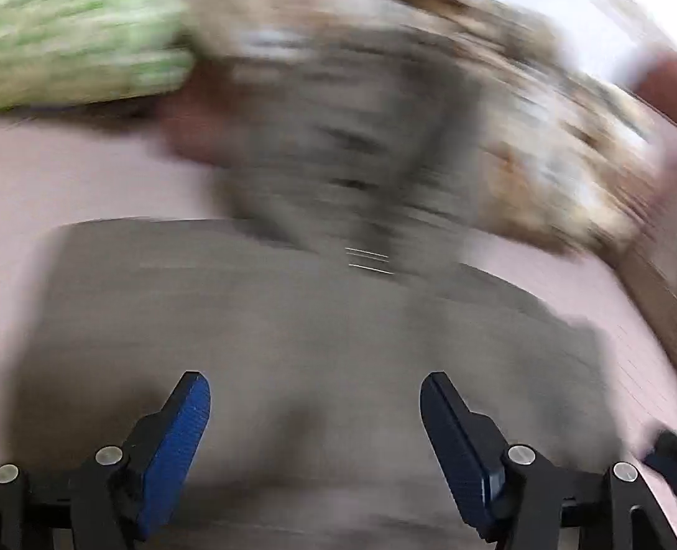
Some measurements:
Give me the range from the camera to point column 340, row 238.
35.5 centimeters
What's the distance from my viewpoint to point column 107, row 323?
18.1 centimeters
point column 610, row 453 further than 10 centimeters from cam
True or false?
true
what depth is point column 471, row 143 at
37.7 centimeters
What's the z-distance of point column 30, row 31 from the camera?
25.3 centimeters
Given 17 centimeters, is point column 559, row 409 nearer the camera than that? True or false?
false
